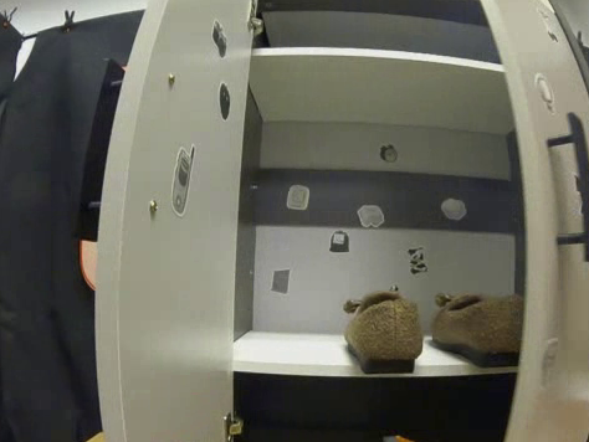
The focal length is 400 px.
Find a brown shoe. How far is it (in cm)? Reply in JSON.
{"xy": [385, 324], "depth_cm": 40.6}
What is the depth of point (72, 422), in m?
0.94
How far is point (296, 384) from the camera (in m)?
0.69
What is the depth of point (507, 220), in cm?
69.3
